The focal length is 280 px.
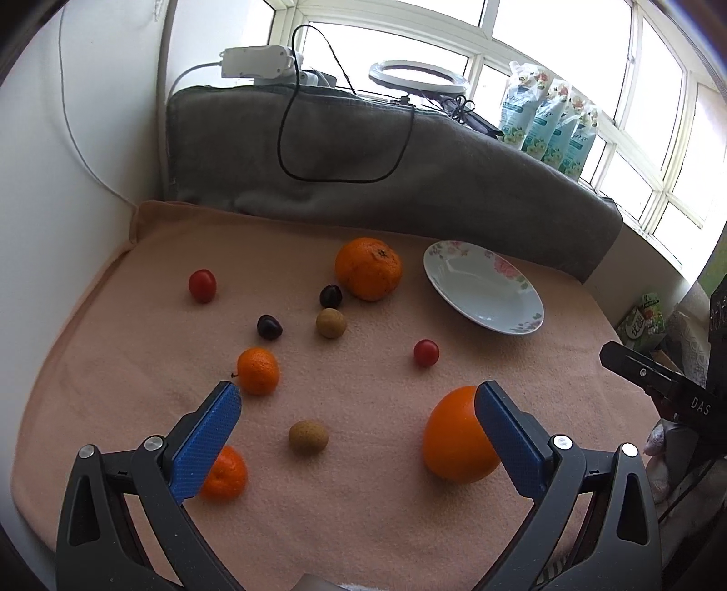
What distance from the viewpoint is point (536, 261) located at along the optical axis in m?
0.447

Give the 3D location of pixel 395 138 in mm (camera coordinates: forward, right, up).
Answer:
(305, 46, 205)

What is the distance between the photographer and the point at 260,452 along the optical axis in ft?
0.548

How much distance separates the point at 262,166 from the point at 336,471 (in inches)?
13.95

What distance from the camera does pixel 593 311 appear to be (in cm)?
40.2

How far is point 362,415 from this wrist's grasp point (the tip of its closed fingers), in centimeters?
9.2

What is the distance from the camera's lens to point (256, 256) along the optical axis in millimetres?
322

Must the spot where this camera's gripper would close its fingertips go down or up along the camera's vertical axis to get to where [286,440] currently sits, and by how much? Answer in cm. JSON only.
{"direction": "down", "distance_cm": 6.4}

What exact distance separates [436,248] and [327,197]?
0.160 m

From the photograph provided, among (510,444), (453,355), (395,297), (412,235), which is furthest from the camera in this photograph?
(412,235)

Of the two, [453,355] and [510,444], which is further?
[453,355]

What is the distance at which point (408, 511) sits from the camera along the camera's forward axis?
0.496 ft

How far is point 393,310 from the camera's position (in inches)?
11.86

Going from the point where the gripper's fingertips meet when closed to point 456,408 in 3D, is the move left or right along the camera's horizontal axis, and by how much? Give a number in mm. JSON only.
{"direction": "right", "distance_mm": 66}

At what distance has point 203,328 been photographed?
0.232 metres

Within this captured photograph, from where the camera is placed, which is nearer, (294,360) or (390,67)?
(294,360)

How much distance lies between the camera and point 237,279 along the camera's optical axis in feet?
0.943

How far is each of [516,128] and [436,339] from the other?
488 mm

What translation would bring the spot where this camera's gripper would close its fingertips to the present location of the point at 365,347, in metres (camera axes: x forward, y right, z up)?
(0.128, 0.006, -0.007)

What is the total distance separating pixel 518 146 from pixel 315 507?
0.660m

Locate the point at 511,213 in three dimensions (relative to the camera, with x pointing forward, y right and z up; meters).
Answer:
(0.373, 0.238, 0.139)

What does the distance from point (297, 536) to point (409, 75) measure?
867mm

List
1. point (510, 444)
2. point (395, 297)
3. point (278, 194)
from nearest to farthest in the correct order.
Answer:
point (510, 444) → point (395, 297) → point (278, 194)

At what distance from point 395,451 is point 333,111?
348 millimetres

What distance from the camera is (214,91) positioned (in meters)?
0.257

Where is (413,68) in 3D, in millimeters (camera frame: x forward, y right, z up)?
(551, 148, 634)

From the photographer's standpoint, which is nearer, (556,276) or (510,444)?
(510,444)
